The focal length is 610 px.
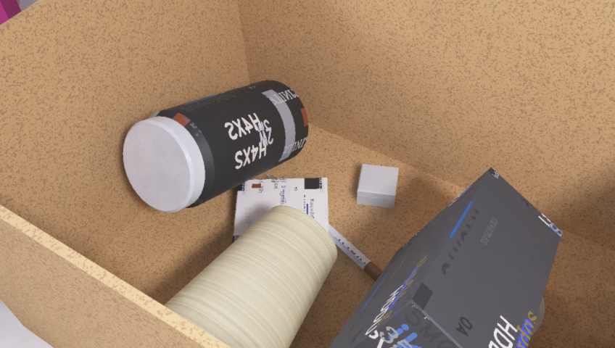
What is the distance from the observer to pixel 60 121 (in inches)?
16.45

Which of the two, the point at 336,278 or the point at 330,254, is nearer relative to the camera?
the point at 330,254

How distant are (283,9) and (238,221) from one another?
7.10 inches

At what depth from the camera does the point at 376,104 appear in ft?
1.73

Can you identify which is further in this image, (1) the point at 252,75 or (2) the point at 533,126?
(1) the point at 252,75

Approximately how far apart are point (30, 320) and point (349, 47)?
31.4 centimetres

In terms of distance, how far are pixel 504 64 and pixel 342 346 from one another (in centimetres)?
23.1

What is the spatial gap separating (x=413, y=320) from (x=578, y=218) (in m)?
0.27

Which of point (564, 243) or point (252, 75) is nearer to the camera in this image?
point (564, 243)

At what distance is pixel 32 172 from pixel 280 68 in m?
0.24

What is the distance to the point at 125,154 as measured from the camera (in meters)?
0.45

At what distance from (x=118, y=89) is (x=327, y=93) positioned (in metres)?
0.19

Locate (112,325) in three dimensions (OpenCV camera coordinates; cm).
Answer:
(-9.1, 7.1, 28.7)

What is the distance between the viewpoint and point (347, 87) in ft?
1.75

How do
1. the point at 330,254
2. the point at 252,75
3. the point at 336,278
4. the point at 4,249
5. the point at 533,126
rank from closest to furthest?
the point at 4,249 → the point at 330,254 → the point at 533,126 → the point at 336,278 → the point at 252,75

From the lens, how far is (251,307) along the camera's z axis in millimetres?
367

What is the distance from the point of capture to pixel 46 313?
14.59 inches

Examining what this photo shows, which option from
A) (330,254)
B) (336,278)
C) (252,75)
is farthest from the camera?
(252,75)

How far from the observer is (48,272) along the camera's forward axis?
0.934 ft

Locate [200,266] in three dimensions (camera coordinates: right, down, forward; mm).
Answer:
(-87, 75, 499)

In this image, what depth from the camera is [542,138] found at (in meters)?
0.45

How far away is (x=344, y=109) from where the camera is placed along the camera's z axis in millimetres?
557

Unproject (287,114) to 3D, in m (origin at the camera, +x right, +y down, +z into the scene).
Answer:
(-0.017, -0.050, 0.512)
